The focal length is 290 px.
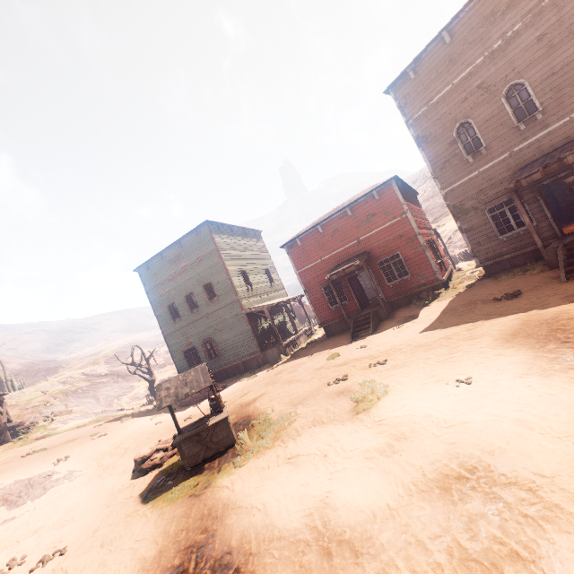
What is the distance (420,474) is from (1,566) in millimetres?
9986

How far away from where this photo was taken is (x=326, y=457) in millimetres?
5273

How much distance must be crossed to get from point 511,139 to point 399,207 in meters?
5.29

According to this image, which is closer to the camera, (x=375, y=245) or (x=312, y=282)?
(x=375, y=245)

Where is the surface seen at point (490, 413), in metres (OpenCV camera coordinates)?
(3.12, 1.93, 4.40)

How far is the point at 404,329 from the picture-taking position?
40.3 feet

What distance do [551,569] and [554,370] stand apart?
11.6ft

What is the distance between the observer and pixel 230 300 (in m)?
20.6

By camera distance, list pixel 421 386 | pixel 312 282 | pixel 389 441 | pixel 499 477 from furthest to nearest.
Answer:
pixel 312 282 → pixel 421 386 → pixel 389 441 → pixel 499 477

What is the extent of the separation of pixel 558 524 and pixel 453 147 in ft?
49.1

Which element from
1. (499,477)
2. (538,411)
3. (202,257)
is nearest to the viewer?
(499,477)

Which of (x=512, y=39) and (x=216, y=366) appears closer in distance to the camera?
(x=512, y=39)

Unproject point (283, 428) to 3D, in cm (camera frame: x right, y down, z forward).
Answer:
(-8, 362, 736)

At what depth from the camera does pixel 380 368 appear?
28.4 ft

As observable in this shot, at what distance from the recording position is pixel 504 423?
13.3 ft

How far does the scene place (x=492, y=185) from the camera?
1280cm

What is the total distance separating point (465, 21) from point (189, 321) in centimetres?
2279

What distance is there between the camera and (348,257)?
17797 millimetres

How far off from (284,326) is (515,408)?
2060cm

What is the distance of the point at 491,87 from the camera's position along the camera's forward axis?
11.9 meters

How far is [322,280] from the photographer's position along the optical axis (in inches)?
747

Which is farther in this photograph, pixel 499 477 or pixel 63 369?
pixel 63 369

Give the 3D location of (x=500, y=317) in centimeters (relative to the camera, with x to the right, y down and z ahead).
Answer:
(639, 90, 861)
